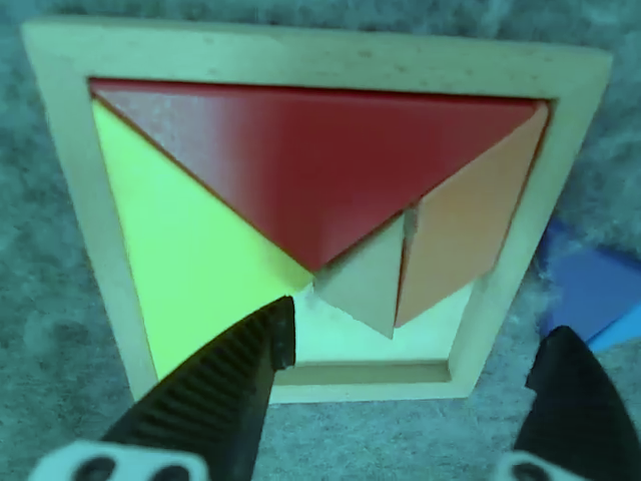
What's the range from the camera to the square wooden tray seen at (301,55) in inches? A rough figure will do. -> 4 inches
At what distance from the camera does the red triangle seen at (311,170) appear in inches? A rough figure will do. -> 4 inches
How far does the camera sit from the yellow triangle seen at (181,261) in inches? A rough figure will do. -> 5 inches
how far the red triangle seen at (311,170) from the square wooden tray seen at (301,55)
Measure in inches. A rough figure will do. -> 1 inch
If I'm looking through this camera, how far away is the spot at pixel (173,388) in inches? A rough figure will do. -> 4 inches
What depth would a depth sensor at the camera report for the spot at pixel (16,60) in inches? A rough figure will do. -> 4 inches
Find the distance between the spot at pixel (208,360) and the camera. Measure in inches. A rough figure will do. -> 4 inches
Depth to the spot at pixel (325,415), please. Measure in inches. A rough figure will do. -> 7 inches
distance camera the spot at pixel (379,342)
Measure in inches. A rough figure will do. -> 6 inches
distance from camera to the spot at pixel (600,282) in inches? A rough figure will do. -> 5 inches
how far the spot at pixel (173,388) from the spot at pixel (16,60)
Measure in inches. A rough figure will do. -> 3 inches
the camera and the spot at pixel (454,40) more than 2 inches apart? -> yes
